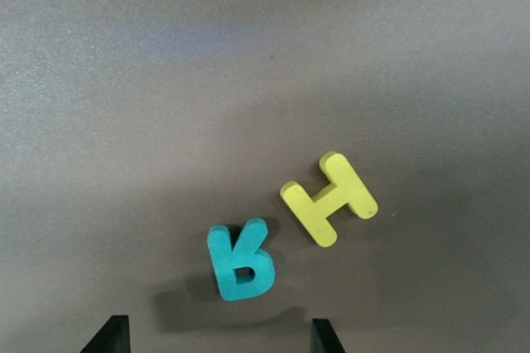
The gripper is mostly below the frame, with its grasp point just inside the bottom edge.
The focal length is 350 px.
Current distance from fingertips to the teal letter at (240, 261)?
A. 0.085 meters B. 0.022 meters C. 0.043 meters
C.
